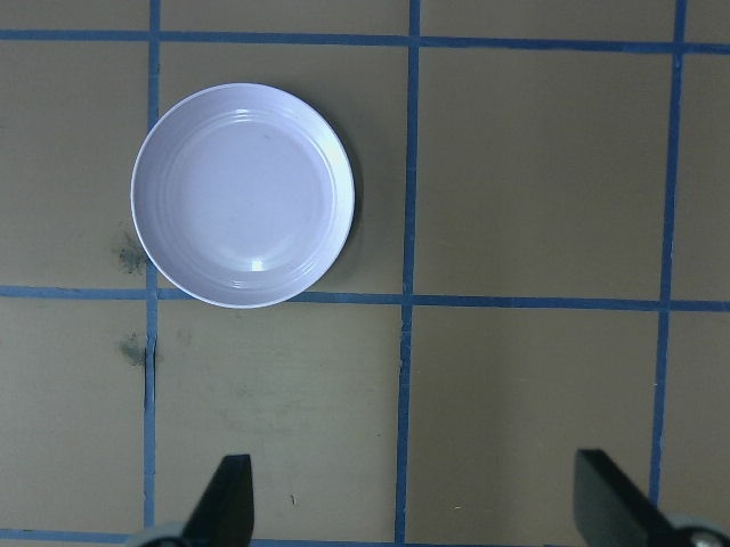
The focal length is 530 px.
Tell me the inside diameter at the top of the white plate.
19 centimetres
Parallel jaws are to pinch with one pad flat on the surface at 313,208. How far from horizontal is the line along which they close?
82 deg
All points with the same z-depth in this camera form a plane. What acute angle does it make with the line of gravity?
87 deg
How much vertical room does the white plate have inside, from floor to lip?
2 centimetres
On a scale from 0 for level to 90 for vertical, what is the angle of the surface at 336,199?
33 deg
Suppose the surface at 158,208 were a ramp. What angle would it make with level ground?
34 deg
